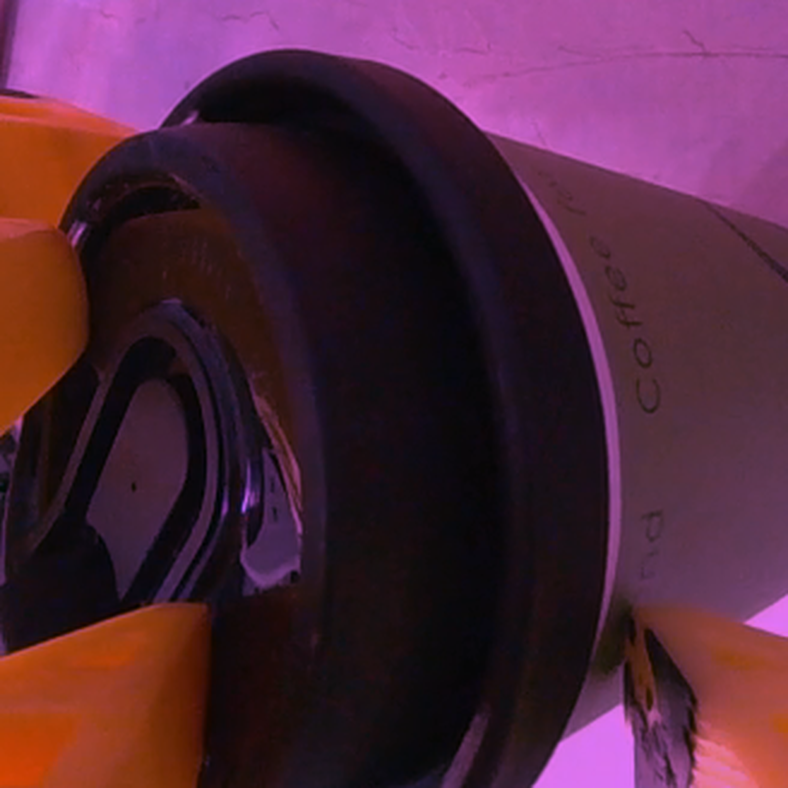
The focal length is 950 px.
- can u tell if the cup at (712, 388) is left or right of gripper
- Right, that's it.
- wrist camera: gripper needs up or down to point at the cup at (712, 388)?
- Nudge it up.
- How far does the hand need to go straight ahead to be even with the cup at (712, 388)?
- Close to 0.8 inches.
